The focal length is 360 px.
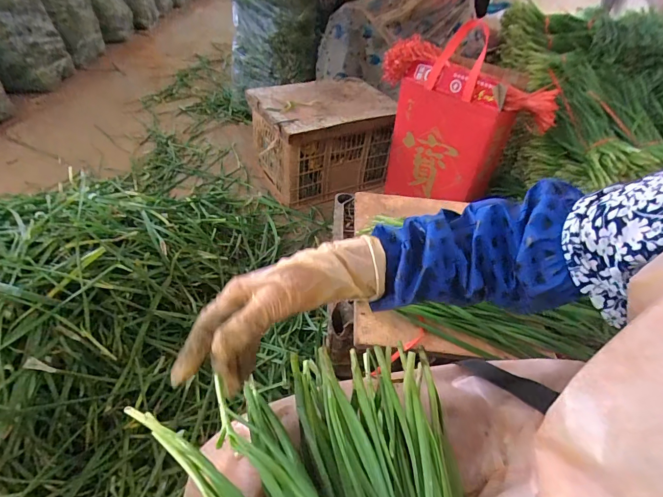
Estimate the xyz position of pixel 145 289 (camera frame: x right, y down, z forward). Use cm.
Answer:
(-36.6, 8.0, 70.3)

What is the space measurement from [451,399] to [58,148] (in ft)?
5.670

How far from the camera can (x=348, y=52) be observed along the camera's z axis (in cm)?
135.9

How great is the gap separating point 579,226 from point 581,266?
1.28 inches

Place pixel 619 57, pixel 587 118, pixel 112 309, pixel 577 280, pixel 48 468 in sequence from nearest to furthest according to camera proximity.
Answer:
pixel 577 280 < pixel 48 468 < pixel 112 309 < pixel 587 118 < pixel 619 57

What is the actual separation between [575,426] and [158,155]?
1.465 meters

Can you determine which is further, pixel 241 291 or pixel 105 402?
pixel 105 402

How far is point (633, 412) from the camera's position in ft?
0.557

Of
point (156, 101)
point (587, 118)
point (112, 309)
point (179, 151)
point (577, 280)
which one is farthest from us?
point (156, 101)

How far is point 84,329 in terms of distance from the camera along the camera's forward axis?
614mm

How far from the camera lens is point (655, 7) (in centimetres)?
136.3

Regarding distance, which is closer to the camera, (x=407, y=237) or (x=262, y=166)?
(x=407, y=237)

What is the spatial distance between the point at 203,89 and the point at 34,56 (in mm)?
725

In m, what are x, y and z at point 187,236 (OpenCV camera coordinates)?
(-0.356, -0.030, 0.886)

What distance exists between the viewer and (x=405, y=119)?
3.360ft

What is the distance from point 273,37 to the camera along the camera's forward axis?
137.6cm

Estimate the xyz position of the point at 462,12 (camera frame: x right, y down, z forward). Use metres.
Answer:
(0.470, -0.844, 1.276)

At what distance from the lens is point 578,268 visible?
0.942ft

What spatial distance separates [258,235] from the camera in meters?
1.036

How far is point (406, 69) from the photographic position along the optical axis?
964 millimetres

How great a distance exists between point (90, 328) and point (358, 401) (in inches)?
21.00

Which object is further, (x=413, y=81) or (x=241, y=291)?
(x=413, y=81)

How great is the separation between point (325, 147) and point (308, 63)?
64.2 centimetres
